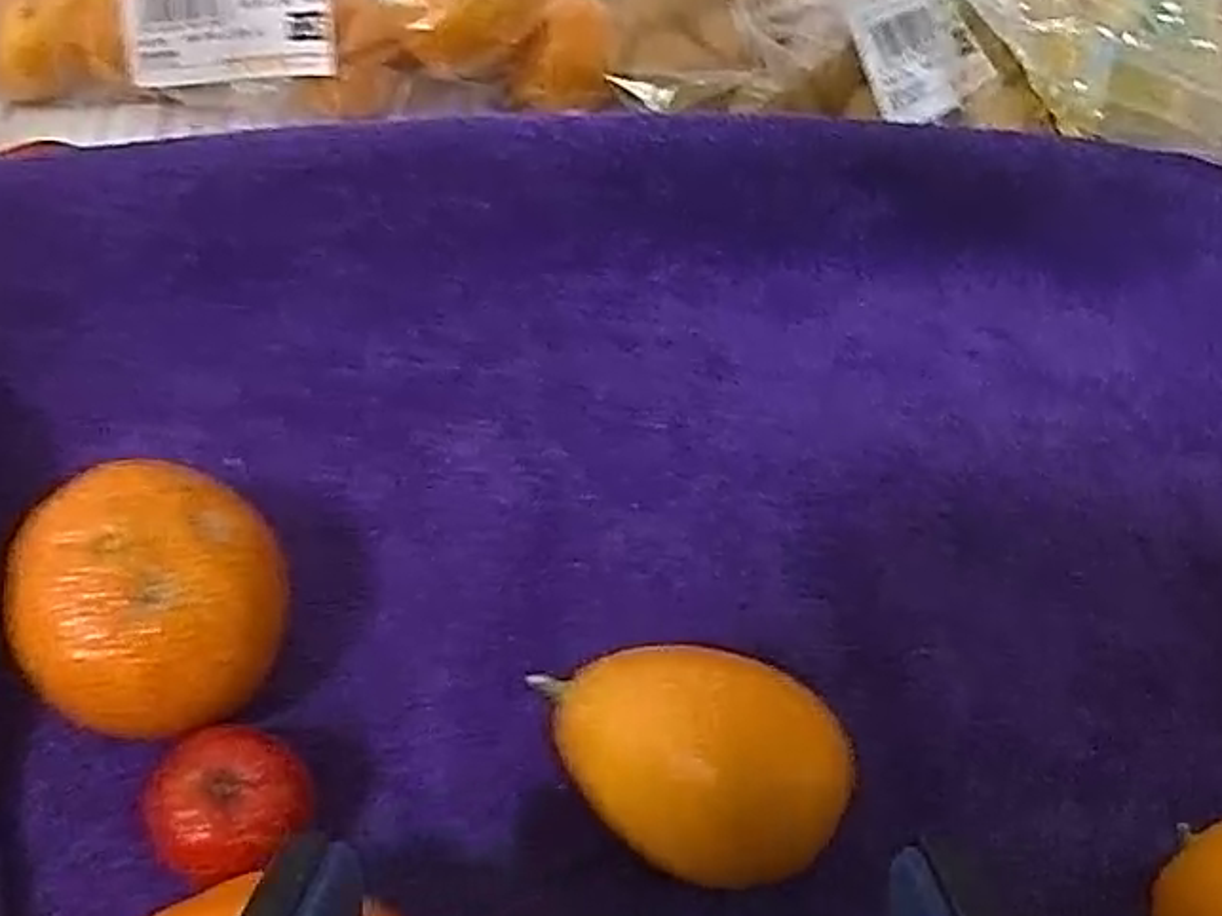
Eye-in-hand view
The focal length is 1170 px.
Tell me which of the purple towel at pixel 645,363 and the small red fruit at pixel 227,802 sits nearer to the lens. the small red fruit
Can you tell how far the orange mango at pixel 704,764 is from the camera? approximately 16 centimeters
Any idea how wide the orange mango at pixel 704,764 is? approximately 4 centimeters
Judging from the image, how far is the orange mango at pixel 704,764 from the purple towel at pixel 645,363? approximately 10 centimeters
